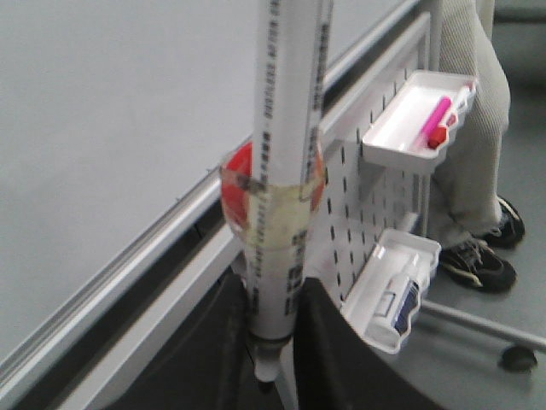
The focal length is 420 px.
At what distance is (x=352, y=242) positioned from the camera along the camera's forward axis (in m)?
0.534

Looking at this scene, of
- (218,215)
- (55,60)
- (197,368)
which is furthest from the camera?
(218,215)

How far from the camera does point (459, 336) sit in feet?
3.179

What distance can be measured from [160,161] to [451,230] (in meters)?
0.961

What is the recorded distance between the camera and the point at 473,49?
66.6cm

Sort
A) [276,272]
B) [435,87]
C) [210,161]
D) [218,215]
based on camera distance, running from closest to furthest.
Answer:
[276,272] < [210,161] < [218,215] < [435,87]

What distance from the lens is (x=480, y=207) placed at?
0.949 metres

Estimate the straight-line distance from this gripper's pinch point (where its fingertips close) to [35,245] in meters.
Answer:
0.117

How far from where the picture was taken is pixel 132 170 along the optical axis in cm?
21.2

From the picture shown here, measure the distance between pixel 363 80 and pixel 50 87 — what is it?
340mm

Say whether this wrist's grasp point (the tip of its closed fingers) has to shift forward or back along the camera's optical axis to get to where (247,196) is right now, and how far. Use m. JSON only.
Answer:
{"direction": "back", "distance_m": 0.027}

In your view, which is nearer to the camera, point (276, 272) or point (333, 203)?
point (276, 272)

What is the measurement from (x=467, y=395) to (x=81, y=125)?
3.122 feet

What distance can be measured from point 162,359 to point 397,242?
1.466 feet

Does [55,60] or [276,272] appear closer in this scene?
[276,272]

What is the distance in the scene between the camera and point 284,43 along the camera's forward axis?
0.080 metres

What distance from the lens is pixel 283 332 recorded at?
0.334ft

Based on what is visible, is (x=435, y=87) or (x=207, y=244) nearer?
(x=207, y=244)

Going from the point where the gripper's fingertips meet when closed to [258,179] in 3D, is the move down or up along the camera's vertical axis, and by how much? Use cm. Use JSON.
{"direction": "up", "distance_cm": 3.5}

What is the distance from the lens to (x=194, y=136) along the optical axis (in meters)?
0.244

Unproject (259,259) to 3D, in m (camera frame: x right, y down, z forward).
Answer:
(-0.003, 0.016, 0.094)

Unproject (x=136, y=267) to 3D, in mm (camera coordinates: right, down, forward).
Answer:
(-72, 42, 223)

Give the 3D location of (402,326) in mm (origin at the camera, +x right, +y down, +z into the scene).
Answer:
(157, 169, 515)

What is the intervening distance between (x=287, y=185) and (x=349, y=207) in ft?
1.368

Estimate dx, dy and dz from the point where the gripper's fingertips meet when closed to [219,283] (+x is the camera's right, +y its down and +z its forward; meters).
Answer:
(-0.038, 0.034, 0.181)

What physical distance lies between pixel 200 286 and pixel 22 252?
0.389 feet

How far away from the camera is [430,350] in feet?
3.119
